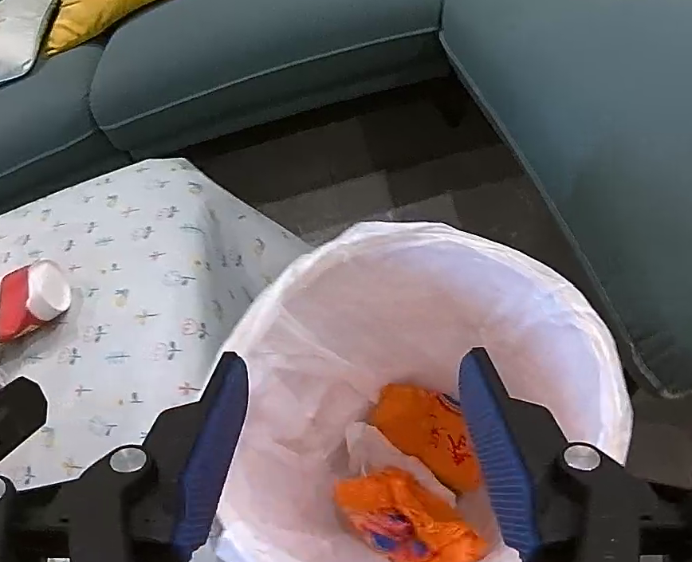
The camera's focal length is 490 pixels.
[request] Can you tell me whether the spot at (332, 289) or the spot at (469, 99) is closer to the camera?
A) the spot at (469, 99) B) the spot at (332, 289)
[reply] B
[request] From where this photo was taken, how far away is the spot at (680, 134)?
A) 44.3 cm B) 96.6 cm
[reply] A
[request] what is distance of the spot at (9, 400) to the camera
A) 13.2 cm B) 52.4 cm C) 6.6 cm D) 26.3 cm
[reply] A
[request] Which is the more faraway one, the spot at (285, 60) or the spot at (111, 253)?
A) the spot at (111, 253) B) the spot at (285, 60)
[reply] B
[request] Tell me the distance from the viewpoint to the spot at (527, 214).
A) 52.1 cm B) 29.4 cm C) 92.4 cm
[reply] C
